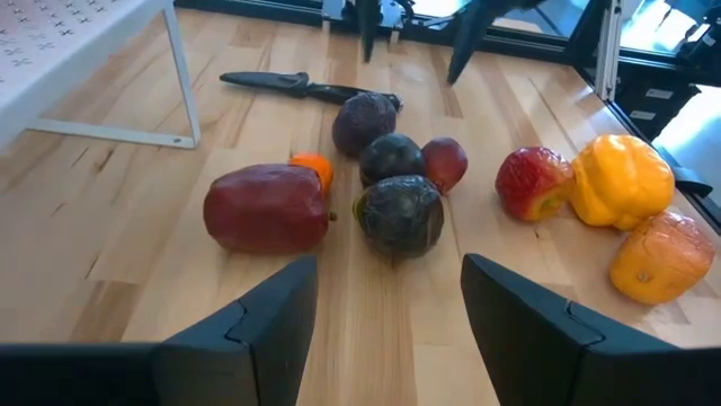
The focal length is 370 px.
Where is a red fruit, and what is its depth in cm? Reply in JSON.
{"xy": [444, 153], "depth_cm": 31.5}
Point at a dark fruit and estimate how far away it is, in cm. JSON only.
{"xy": [364, 122], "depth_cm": 32.6}
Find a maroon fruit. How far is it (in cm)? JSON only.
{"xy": [264, 204], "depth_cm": 23.4}
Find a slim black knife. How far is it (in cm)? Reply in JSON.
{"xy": [294, 85], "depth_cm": 41.0}
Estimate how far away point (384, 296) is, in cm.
25.6
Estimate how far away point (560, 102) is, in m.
0.509
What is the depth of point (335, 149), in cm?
36.3
